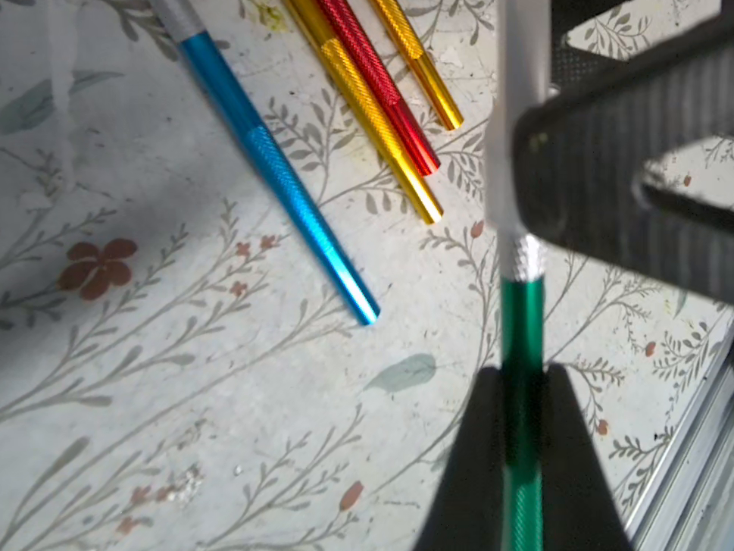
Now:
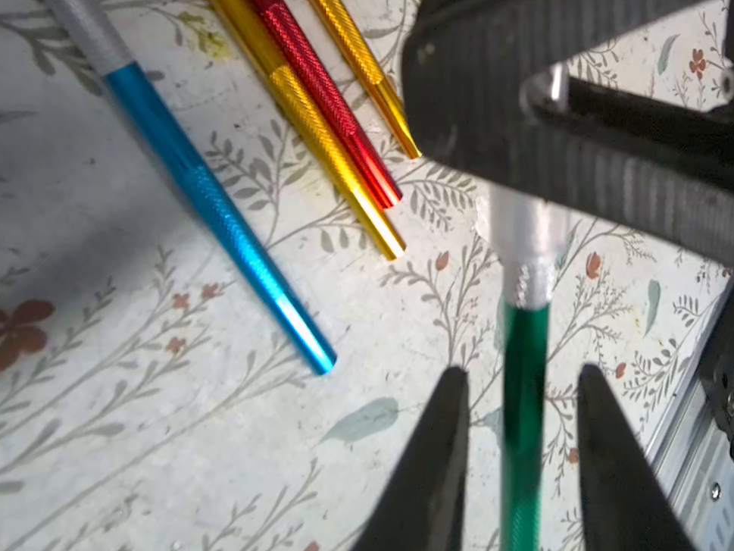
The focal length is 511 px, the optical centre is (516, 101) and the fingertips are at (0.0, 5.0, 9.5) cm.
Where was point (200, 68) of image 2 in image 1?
[260, 39]
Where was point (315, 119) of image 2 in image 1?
[361, 88]
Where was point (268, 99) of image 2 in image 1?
[320, 69]
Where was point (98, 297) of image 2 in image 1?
[173, 240]
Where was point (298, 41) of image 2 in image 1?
[346, 16]
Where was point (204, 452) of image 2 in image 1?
[262, 387]
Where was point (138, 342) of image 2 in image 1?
[207, 283]
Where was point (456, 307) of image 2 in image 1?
[490, 274]
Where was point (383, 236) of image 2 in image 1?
[423, 202]
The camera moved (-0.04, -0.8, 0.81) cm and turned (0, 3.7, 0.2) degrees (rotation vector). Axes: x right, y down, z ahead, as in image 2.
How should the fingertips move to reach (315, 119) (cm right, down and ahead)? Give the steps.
Same point in image 1: (361, 88)
Lens distortion: small, but non-square pixels can throw off triangulation
Estimated depth ≈ 14.2 cm
Right of the camera = (x - centre x) * depth / focal length = (315 - 516) * 14.2 / 511 = -5.6 cm
Down from the camera = (y - centre y) * depth / focal length = (119 - 101) * 14.2 / 511 = 0.5 cm
From the fingertips = (right, down, depth) - fingertips = (-5.6, 0.5, 14.2) - (0.0, 5.0, 9.5) = (-5.6, -4.5, 4.7) cm
Between the fingers? no
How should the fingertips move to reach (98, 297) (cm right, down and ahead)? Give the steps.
Same point in image 1: (173, 240)
Lens distortion: small
Corrected for the turn = (173, 240) rotated by (0, -3.7, -0.2) degrees = (123, 248)
Parallax in y = 248 - 297 = -49 px
Pixels from centre = 248 - 101 = 147 px
Depth = (focal length * move down - pixels from centre * move ahead) / parallax = (511 * (-0.8) - 147 * 0.81) / (-49) = (-408.8 - 119.07) / (-49) = -527.87 / (-49) = 10.8 cm
Right of the camera ≈ -8.9 cm
Down from the camera ≈ 3.9 cm
From the fingertips = (right, down, depth) - fingertips = (-8.9, 3.9, 10.8) - (0.0, 5.0, 9.5) = (-8.9, -1.1, 1.3) cm
Between the fingers? no
